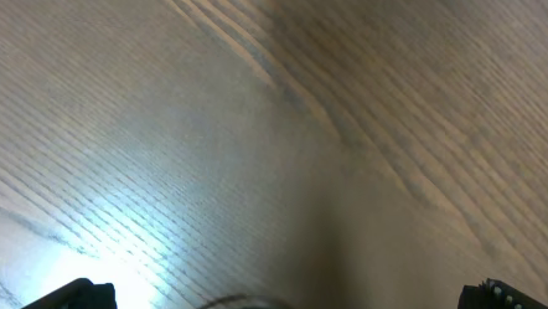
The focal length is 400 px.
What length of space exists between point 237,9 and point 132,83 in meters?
0.10

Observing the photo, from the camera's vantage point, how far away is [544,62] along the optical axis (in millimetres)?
344

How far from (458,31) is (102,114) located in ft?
0.96

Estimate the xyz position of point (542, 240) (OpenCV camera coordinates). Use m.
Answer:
(0.245, 0.078, 0.354)

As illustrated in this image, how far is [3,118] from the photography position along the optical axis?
0.962 ft

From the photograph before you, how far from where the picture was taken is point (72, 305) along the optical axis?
3.50 inches

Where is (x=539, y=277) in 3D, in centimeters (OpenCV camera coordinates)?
(24.5, 11.3, 35.6)

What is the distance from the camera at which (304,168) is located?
12.69 inches

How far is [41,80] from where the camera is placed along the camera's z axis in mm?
295

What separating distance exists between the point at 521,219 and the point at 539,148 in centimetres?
6.5

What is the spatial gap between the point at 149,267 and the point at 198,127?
0.11m

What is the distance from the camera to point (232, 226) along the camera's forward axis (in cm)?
31.8

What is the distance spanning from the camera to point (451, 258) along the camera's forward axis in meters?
0.34

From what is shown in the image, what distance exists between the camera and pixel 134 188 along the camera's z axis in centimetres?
30.7

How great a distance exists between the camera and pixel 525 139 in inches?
13.62

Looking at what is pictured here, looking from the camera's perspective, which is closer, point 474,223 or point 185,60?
point 185,60

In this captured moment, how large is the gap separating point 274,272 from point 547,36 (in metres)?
0.31

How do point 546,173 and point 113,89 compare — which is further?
point 546,173

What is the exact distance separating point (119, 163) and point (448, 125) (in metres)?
0.27

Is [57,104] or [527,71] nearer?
[57,104]

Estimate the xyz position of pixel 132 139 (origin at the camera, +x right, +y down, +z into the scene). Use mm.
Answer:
(-106, -11, 305)
